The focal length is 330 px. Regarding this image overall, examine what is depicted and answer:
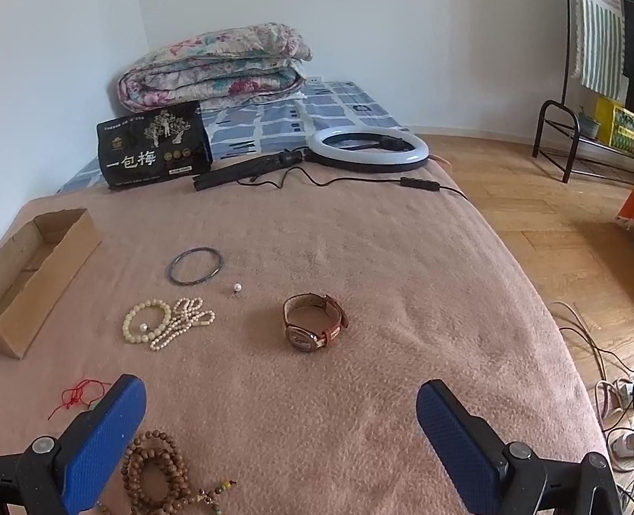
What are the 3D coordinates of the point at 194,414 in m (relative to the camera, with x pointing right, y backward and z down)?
(-0.102, -0.239, 0.133)

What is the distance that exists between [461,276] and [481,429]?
314 millimetres

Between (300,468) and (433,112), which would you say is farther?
(433,112)

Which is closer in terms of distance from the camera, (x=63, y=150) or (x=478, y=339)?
(x=478, y=339)

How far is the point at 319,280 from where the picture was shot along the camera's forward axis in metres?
0.36

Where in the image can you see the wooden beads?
(156, 476)

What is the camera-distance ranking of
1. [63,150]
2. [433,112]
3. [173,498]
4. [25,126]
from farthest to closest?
[433,112]
[63,150]
[25,126]
[173,498]

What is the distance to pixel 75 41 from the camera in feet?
2.34

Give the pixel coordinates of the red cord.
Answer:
(79, 393)

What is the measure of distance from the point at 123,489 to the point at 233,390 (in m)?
0.13

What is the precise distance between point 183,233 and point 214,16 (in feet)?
4.74

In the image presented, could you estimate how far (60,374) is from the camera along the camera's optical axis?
25.8cm

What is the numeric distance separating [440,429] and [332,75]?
174.7 centimetres

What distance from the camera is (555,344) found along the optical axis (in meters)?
0.28

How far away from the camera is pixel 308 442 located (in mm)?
223

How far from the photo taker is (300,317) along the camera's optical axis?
1.055 feet

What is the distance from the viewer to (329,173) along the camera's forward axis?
22.82 inches

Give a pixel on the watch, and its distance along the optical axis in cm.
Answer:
(314, 320), 31.8 cm

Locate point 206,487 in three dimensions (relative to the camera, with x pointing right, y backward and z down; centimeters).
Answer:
(-7.9, -19.0, 17.3)

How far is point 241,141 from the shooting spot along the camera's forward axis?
0.81 meters
